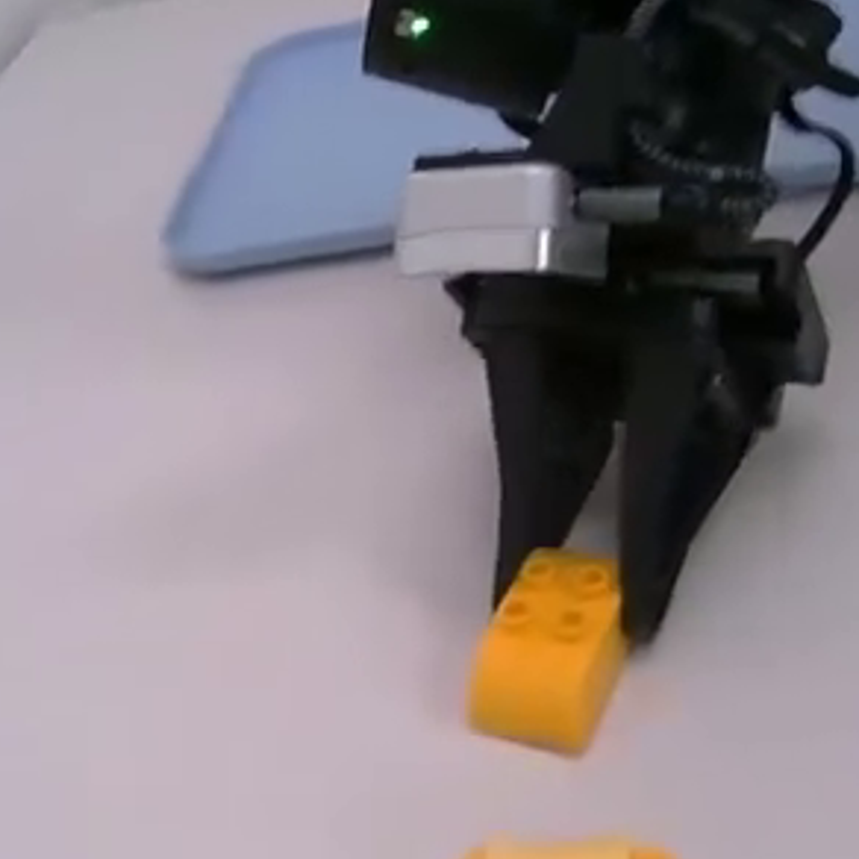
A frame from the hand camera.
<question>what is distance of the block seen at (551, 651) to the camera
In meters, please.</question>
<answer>Measured from the camera, the block seen at (551, 651) is 0.296 meters away.</answer>
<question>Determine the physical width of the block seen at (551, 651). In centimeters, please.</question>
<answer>The span of the block seen at (551, 651) from edge to edge is 3.7 centimeters.</answer>
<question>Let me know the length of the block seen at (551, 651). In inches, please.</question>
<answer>Taking its longest dimension, the block seen at (551, 651) measures about 2.1 inches.</answer>
